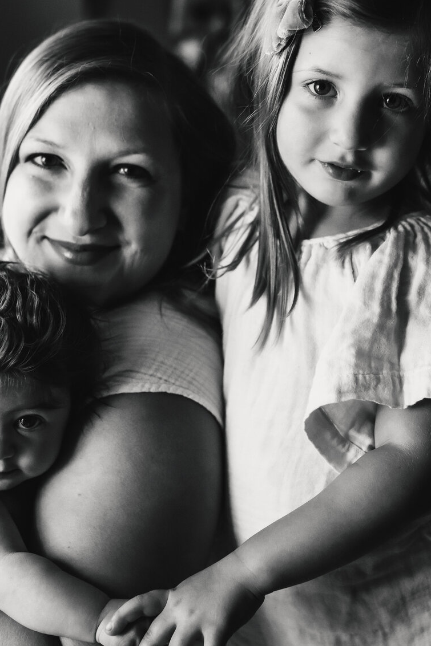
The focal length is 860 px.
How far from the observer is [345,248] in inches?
32.8

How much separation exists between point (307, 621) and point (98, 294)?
407 mm

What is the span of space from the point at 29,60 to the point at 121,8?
264 centimetres

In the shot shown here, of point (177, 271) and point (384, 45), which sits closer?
point (384, 45)

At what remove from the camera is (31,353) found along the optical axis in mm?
772

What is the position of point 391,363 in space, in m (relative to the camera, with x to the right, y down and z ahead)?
(0.16, 0.04, 0.75)

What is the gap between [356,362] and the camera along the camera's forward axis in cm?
74

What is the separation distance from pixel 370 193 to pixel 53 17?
282cm

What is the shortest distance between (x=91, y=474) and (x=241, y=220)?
321mm

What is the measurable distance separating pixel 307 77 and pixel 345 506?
0.38m

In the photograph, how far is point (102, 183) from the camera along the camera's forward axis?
86cm

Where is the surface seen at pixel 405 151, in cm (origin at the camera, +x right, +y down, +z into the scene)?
(17, -16, 78)

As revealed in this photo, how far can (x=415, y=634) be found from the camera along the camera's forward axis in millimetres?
883

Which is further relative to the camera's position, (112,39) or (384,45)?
(112,39)

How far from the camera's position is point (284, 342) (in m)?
0.85

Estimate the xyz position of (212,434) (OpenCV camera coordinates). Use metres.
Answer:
(0.00, 0.11, 0.88)

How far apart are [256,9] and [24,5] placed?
2.65 m

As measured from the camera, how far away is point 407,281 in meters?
0.79

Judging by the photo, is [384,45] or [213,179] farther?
[213,179]

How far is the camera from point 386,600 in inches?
34.4

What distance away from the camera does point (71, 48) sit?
2.95 ft
